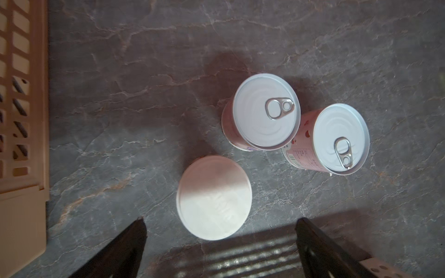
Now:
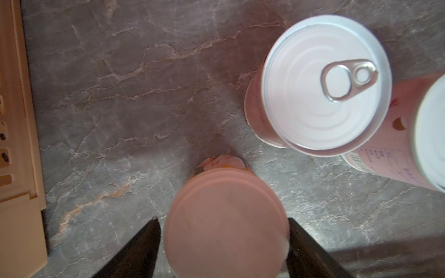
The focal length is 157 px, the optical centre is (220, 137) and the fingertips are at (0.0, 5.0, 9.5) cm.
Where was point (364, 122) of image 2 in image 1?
[289, 131]
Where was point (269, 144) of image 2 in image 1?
[238, 148]
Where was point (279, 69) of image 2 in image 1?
[242, 100]
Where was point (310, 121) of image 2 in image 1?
[260, 130]
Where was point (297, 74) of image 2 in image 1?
[252, 103]
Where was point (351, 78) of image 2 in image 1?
[281, 107]
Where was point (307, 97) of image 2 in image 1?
[258, 116]
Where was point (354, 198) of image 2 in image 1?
[294, 187]
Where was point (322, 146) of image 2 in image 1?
[268, 145]
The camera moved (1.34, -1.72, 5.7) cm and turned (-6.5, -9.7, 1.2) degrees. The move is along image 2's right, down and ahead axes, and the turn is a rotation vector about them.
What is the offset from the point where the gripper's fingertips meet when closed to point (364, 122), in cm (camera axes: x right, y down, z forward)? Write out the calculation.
Same point in image 1: (289, 131)
Lens distortion: small
With the camera's turn undone = (289, 131) rotated by (6.5, 9.7, -1.2) degrees = (324, 110)
Shift in x = 324 - 364 = -40 px
Pixels from centre = 324 - 220 = 104 px
Depth = (focal length · move right - pixels from centre · move ahead) / shift = (157 · 1.34 - 104 · 5.7) / (-40) = (210.38 - 592.8) / (-40) = -382.42 / (-40) = 9.6 cm
Right of the camera = (x - centre x) · depth / focal length = (364 - 220) · 9.6 / 157 = 8.8 cm
Down from the camera = (y - centre y) · depth / focal length = (122 - 137) · 9.6 / 157 = -0.9 cm
From the fingertips = (right, down, depth) - fingertips = (8.8, -0.9, 9.6) - (0.0, 5.0, 9.5) = (8.8, -5.9, 0.1) cm
Between the fingers? no
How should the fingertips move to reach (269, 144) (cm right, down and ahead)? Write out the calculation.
Same point in image 1: (238, 148)
Lens distortion: small, but non-square pixels can throw off triangulation
Depth ≈ 15.0 cm
Right of the camera = (x - centre x) · depth / focal length = (269 - 220) · 15.0 / 157 = 4.7 cm
Down from the camera = (y - centre y) · depth / focal length = (144 - 137) · 15.0 / 157 = 0.7 cm
From the fingertips = (right, down, depth) - fingertips = (4.7, 0.7, 15.0) - (0.0, 5.0, 9.5) = (4.7, -4.3, 5.5) cm
Between the fingers? no
